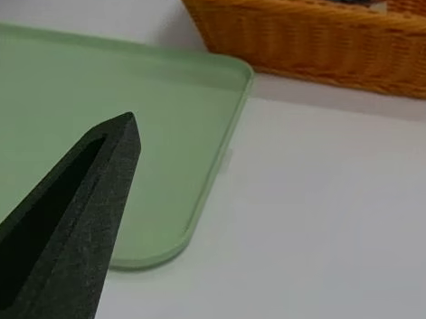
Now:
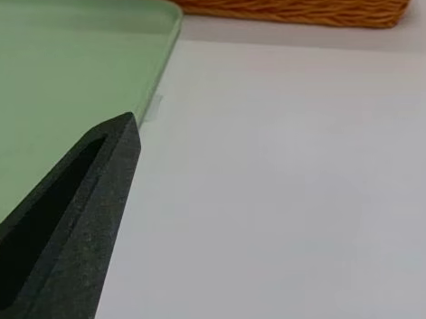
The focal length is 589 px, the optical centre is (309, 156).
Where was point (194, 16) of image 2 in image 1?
[262, 74]
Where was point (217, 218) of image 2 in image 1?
[275, 265]
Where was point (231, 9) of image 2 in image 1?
[296, 71]
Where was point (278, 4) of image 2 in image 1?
[337, 71]
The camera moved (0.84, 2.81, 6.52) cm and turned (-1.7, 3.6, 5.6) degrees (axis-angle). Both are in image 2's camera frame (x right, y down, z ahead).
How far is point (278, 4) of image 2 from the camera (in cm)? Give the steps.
In image 1: (337, 71)
Lens distortion: small
Corrected for the turn = (337, 71) rotated by (1.7, -3.6, -5.6) degrees = (291, 53)
Shift in y = 53 - 4 = 49 px
Pixels from centre = 53 - 156 = -103 px
Depth = (focal length × move down - pixels from centre × move ahead) / shift = (589 × 2.81 - (-103) × 6.52) / 49 = (1655.09 - (-671.56)) / 49 = 2326.65 / 49 = 47.5 cm
